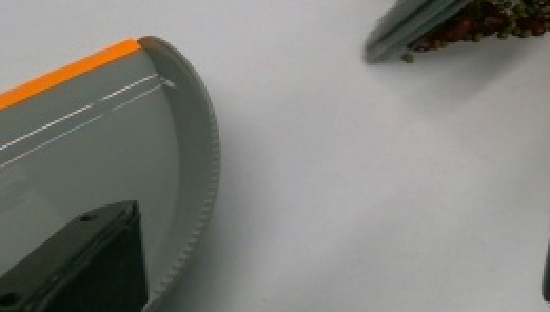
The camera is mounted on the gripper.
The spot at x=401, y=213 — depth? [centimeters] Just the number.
17.8
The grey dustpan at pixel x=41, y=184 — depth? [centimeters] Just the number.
19.1
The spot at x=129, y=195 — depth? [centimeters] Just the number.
18.6
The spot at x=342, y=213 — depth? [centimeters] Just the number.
17.9
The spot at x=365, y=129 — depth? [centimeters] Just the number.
20.4
